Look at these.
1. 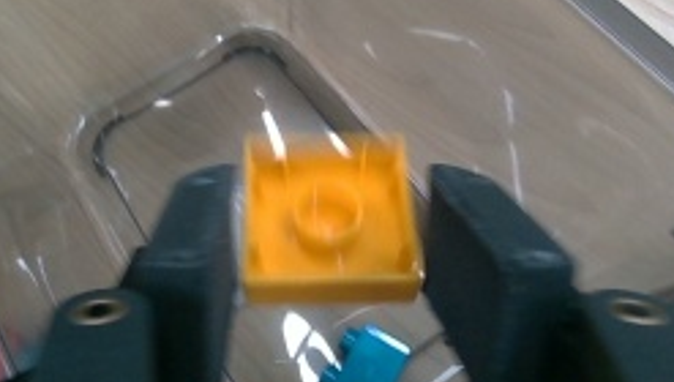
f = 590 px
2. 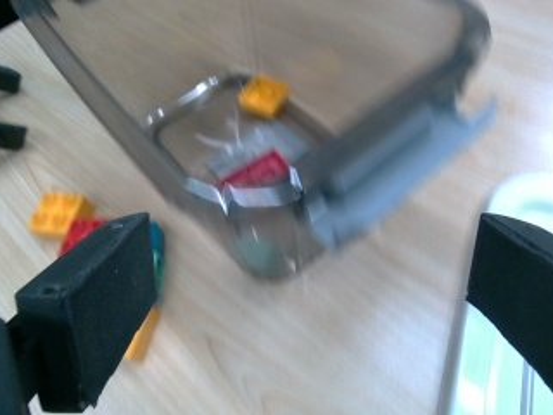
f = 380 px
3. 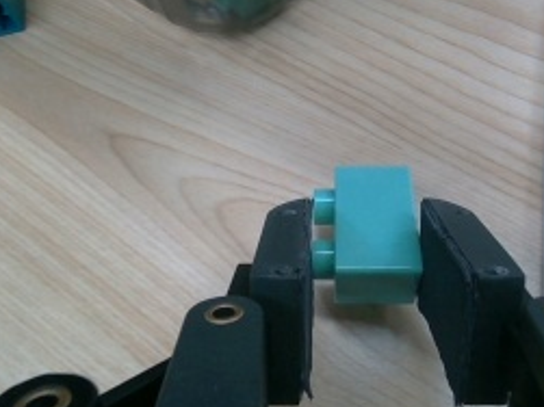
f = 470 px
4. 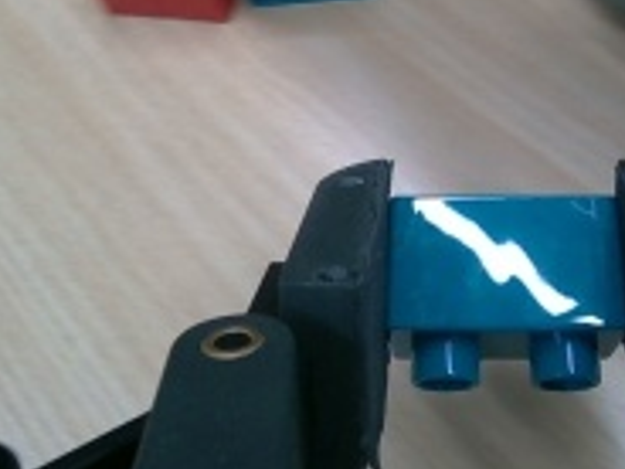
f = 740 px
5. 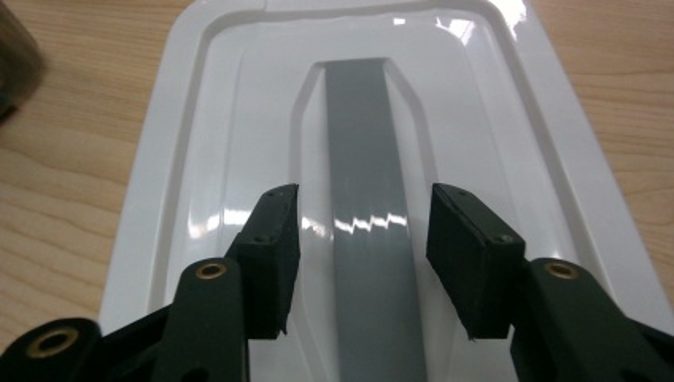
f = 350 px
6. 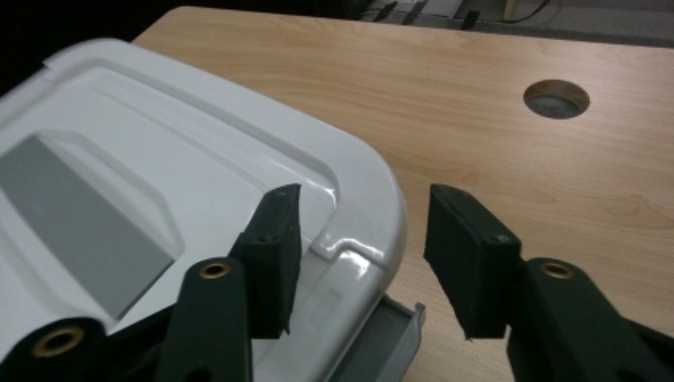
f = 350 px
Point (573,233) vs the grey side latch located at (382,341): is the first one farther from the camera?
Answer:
yep
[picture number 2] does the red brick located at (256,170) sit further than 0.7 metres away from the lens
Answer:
nope
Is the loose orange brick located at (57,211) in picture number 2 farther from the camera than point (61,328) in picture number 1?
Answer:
yep
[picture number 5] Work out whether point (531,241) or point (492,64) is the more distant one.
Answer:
point (492,64)
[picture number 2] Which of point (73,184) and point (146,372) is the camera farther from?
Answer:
point (73,184)
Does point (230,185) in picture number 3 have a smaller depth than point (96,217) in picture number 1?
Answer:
yep
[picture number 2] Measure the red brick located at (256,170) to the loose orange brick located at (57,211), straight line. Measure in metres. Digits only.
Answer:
0.146
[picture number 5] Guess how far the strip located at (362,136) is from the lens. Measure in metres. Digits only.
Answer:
0.136
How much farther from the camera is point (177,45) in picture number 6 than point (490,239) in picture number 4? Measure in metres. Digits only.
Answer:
0.390
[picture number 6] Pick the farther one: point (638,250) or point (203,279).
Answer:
point (638,250)
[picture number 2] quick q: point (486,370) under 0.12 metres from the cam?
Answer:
nope
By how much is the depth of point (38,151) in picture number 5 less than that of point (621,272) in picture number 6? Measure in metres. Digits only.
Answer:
0.059
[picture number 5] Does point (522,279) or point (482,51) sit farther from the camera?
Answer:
point (482,51)
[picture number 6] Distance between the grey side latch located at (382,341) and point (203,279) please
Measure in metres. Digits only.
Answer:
0.054
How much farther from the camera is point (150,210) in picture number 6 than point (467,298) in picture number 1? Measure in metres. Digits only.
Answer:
0.064
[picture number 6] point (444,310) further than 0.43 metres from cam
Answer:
nope
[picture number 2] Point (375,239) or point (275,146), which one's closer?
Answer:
point (375,239)
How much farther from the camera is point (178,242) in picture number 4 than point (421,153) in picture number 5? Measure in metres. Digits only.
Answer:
0.021
